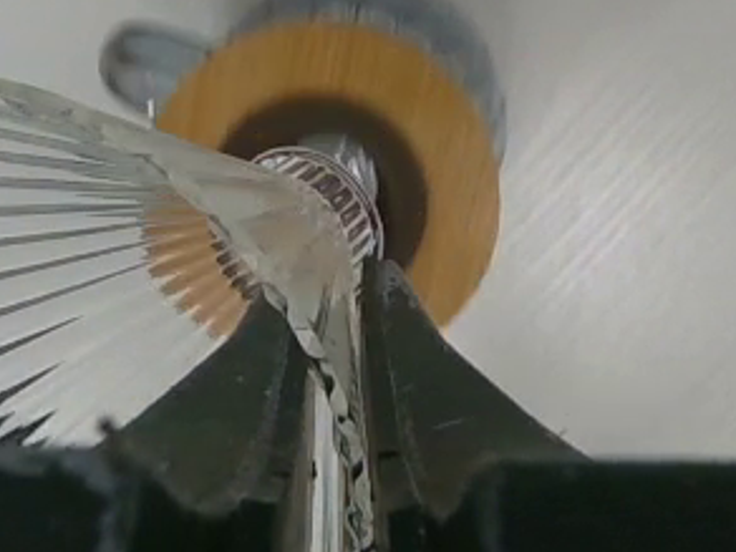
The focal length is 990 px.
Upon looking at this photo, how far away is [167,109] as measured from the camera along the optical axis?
272 mm

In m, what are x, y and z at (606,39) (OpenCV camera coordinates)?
(0.086, -0.085, 0.349)

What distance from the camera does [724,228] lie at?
368mm

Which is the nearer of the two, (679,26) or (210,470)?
(210,470)

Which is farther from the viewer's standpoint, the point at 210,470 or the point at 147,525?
the point at 210,470

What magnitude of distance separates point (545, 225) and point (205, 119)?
156 mm

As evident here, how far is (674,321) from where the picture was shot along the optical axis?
1.256ft

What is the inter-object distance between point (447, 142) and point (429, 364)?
175 millimetres

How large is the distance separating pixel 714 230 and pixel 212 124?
0.20 m

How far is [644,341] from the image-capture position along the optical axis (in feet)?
1.27

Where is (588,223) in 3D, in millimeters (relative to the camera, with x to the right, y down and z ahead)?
(83, -20, 374)

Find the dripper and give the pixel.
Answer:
[11, 268]

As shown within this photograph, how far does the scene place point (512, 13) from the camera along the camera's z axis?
35.0cm

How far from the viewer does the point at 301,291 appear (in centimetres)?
12.1

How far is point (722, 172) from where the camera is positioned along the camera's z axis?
1.185 feet

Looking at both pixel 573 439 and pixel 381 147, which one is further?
pixel 573 439

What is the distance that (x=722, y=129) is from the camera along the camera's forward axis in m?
0.36

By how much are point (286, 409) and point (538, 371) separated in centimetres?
31.8
